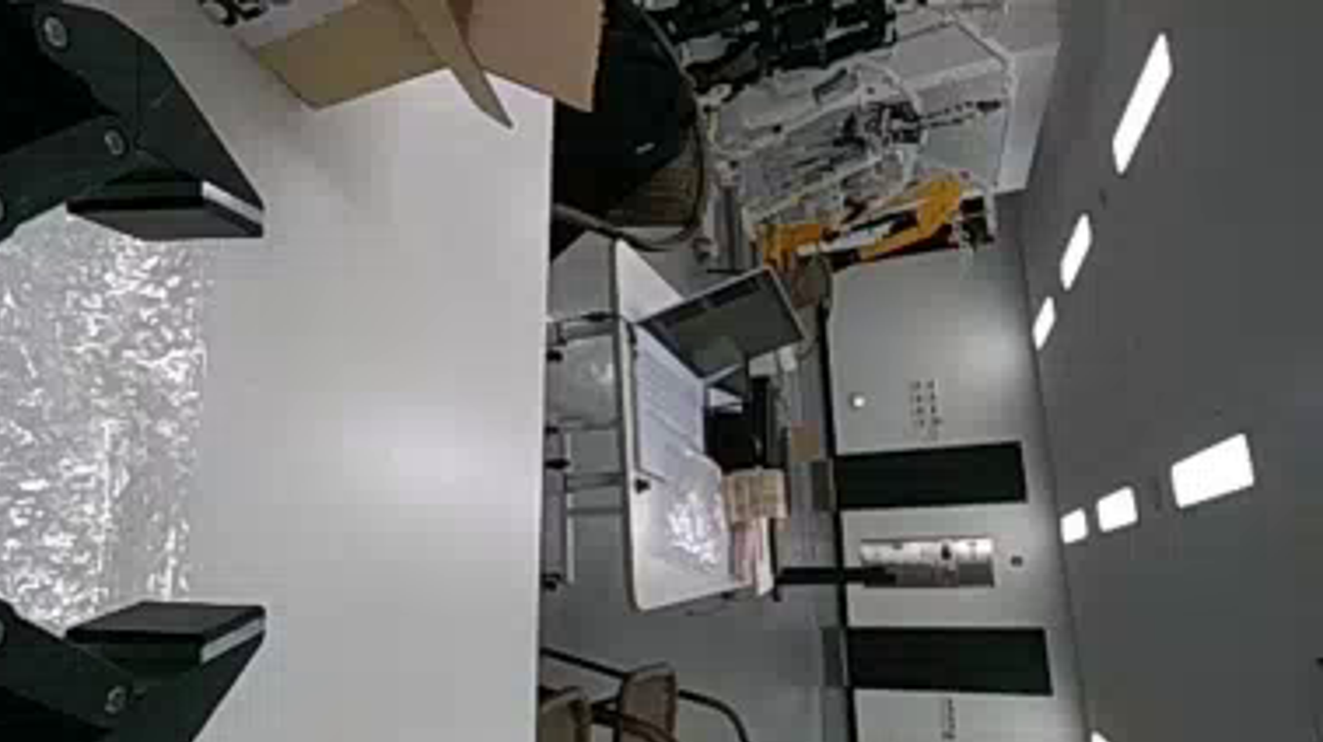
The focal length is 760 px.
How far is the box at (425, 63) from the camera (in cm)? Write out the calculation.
Physical size ~ 17.3 cm
Opposite edges: (264, 63), (596, 63)
Size in the image = 596 - 264 = 332 px
Distance = focal length * physical size / size in the image = 760 * 17.3 / 332 = 39.6 cm
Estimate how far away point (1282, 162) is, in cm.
336.7
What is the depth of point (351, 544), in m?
0.429
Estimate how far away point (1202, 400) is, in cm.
437.4
